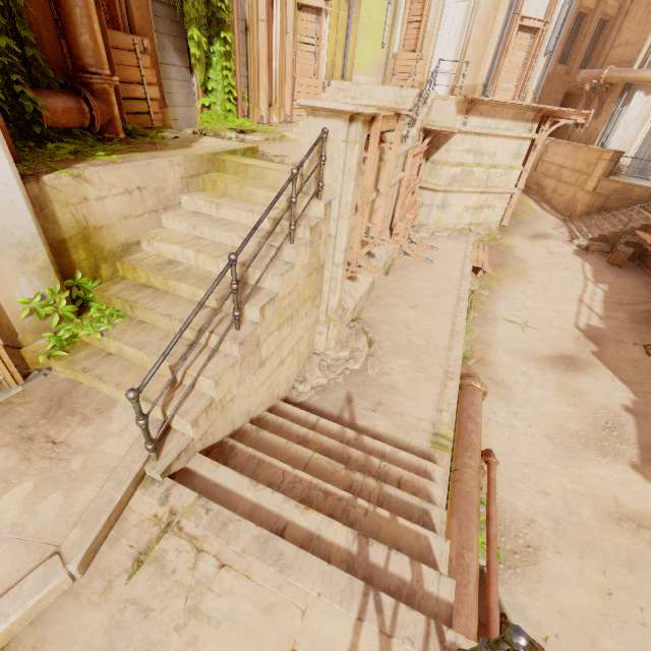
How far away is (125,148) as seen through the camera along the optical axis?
210 inches

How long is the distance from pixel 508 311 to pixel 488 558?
8.44 meters

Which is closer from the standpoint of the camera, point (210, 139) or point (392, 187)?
point (210, 139)

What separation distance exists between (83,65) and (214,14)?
4735 mm

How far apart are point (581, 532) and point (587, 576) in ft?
2.53

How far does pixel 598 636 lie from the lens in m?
5.14

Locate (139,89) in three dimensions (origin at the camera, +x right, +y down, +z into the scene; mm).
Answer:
(-3939, -5018, 6906)

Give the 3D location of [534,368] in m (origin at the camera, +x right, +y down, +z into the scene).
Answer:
(6.07, 1.25, 9.45)

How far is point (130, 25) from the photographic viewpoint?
21.3ft

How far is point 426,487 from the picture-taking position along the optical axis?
4488 mm

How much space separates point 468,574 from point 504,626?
1.14m

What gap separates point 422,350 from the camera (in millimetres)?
7699

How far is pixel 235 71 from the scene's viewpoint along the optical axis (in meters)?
8.90

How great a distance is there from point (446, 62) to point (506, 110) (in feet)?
14.2

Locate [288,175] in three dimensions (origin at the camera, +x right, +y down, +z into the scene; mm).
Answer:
(-628, -2539, 5508)

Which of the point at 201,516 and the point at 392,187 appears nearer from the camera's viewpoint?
the point at 201,516

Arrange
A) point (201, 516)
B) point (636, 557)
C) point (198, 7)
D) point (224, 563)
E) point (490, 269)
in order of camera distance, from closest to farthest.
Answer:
1. point (224, 563)
2. point (201, 516)
3. point (636, 557)
4. point (198, 7)
5. point (490, 269)

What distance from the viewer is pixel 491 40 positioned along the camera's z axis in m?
13.0

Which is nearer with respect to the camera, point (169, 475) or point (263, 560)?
point (263, 560)

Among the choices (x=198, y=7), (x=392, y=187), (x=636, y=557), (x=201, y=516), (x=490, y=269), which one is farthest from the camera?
(x=490, y=269)

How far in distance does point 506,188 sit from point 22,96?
16.3 m

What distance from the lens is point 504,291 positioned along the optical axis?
40.0 ft

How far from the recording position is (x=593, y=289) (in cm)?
1206
